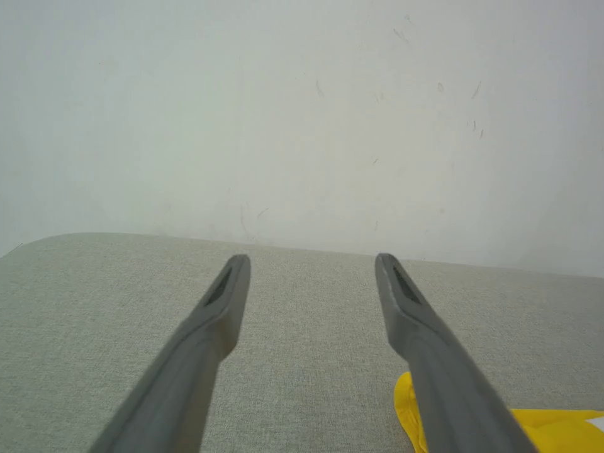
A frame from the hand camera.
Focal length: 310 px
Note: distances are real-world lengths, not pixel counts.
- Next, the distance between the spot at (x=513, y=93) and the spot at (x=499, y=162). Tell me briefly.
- Looks like 11.9 cm.
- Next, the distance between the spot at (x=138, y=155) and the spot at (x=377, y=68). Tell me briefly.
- Looks like 42.5 cm.
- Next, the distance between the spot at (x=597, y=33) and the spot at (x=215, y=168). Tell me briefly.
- Looks like 67.4 cm.
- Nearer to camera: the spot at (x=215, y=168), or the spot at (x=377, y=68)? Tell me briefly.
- The spot at (x=377, y=68) is the nearer one.
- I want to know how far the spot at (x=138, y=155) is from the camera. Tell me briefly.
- That's 54.8 cm.
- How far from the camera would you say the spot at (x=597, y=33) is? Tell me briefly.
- It's about 44.1 cm away.
